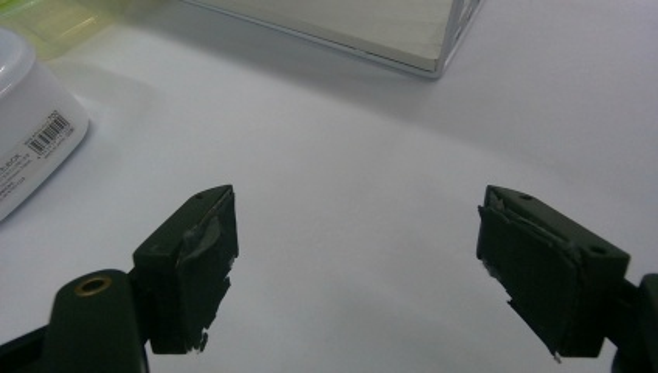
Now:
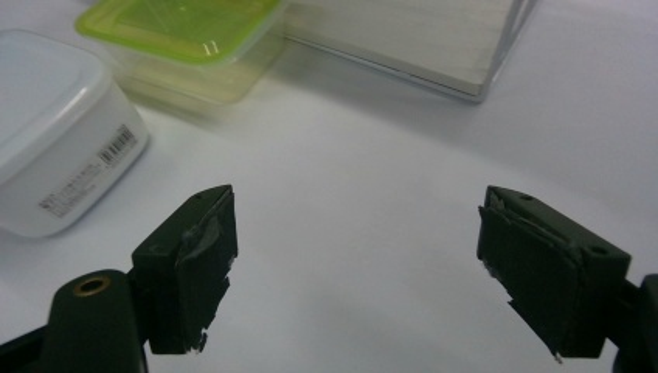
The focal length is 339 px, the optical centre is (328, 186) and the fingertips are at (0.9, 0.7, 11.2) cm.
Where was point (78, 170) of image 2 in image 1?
[3, 160]
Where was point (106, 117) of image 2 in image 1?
[32, 102]
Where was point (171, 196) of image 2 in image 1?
[118, 188]
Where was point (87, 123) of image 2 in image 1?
[7, 108]
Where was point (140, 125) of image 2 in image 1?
[77, 110]
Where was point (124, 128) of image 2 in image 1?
[57, 114]
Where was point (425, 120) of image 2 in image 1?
[382, 98]
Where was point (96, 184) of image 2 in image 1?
[27, 176]
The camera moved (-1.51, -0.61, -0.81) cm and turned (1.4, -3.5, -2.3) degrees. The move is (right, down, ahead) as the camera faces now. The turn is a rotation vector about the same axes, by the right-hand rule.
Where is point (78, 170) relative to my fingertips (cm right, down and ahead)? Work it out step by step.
In image 1: (3, 160)
Lens distortion: small
Corrected for the turn = (3, 160) rotated by (-1.4, 3.5, 2.3) degrees = (42, 158)
Disparity in x = 42 − 78 = -36 px
Pixels from centre = 42 − 328 = -286 px
Depth = (focal length × move right − pixels from centre × move ahead) ÷ disparity = (339 × (-1.51) − (-286) × (-0.81)) ÷ (-36) = (-511.89 − 231.66) ÷ (-36) = -743.55 ÷ (-36) = 20.7 cm
Right of the camera ≈ -15.5 cm
Down from the camera ≈ -1.0 cm
From the fingertips = (right, down, depth) − fingertips = (-15.5, -1.0, 20.7) − (0.9, 0.7, 11.2) = (-16.4, -1.7, 9.5) cm
Between the fingers? no
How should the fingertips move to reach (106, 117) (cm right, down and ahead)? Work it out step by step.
In image 1: (32, 102)
Lens distortion: small
Corrected for the turn = (32, 102) rotated by (-1.4, 3.5, 2.3) degrees = (71, 104)
Disparity in x = 71 − 106 = -35 px
Pixels from centre = 71 − 328 = -257 px
Depth = (focal length × move right − pixels from centre × move ahead) ÷ disparity = (339 × (-1.51) − (-257) × (-0.81)) ÷ (-35) = (-511.89 − 208.17) ÷ (-35) = -720.06 ÷ (-35) = 20.6 cm
Right of the camera ≈ -13.7 cm
Down from the camera ≈ -4.2 cm
From the fingertips = (right, down, depth) − fingertips = (-13.7, -4.2, 20.6) − (0.9, 0.7, 11.2) = (-14.6, -4.9, 9.4) cm
Between the fingers? no
